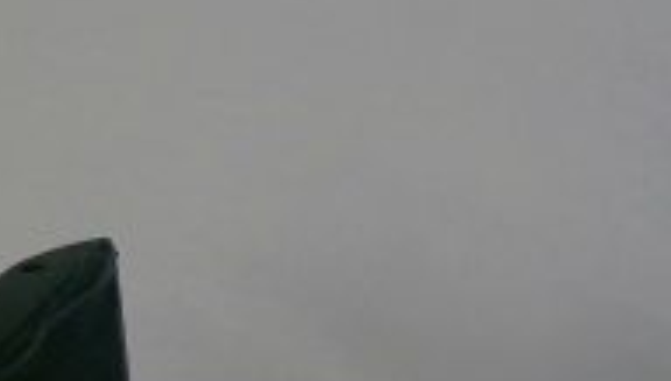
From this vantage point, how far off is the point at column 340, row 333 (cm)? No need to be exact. 16 centimeters
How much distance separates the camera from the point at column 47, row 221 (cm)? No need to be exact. 19 centimeters
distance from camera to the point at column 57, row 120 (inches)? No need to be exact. 8 inches
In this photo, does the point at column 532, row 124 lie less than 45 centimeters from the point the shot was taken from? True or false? True
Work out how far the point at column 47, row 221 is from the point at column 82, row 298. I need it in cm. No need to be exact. 11 centimeters
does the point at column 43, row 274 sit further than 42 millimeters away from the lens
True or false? True
